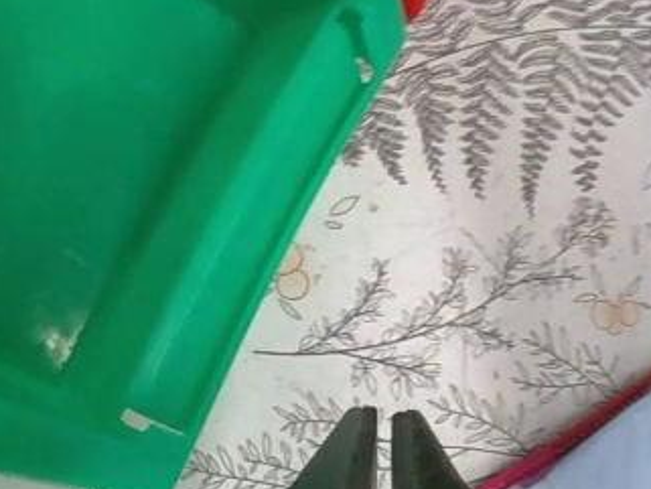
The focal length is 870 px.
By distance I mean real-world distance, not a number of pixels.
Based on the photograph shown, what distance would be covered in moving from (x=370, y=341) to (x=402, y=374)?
0.01 metres

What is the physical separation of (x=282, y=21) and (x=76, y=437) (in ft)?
0.35

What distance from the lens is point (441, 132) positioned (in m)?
0.24

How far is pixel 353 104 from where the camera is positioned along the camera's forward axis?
0.20m

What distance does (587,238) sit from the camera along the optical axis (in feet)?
0.86

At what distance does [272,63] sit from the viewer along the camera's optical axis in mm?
197

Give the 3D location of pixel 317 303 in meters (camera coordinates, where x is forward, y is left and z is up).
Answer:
(0.227, 0.002, -0.016)

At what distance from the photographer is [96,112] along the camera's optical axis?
0.21 metres

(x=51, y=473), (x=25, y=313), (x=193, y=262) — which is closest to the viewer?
(x=51, y=473)

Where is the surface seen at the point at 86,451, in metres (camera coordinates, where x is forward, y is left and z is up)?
(0.156, 0.042, -0.037)

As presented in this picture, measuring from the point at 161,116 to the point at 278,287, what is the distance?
0.164 ft

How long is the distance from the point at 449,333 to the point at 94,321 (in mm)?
96

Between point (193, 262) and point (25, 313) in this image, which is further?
point (25, 313)

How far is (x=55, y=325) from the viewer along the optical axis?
20.2 centimetres

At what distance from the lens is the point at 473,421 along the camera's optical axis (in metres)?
0.24

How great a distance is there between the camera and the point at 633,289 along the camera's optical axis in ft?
0.88

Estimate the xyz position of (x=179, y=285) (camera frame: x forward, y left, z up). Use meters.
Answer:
(0.173, 0.028, -0.008)

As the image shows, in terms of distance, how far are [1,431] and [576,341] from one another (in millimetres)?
173

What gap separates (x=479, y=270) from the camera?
24.7 centimetres

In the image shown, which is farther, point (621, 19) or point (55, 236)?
point (621, 19)

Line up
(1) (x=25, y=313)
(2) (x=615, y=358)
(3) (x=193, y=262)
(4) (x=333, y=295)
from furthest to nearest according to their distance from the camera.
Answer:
(2) (x=615, y=358)
(4) (x=333, y=295)
(1) (x=25, y=313)
(3) (x=193, y=262)

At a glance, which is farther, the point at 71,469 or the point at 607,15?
the point at 607,15

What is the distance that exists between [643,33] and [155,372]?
0.20 meters
